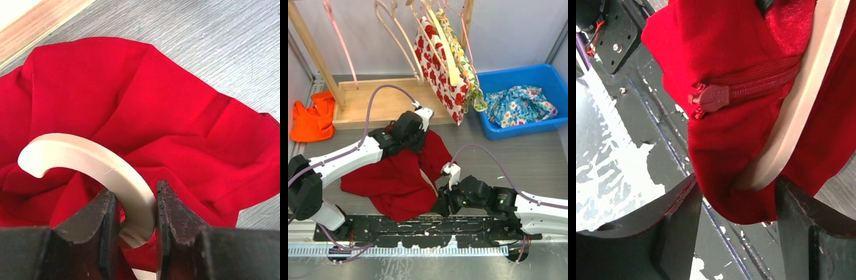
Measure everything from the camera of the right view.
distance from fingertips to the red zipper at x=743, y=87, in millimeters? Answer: about 65 mm
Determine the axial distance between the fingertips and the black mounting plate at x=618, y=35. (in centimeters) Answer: about 22.9 cm
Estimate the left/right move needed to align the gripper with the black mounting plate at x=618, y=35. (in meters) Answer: 0.148 m left
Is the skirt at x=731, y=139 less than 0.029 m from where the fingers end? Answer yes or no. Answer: no
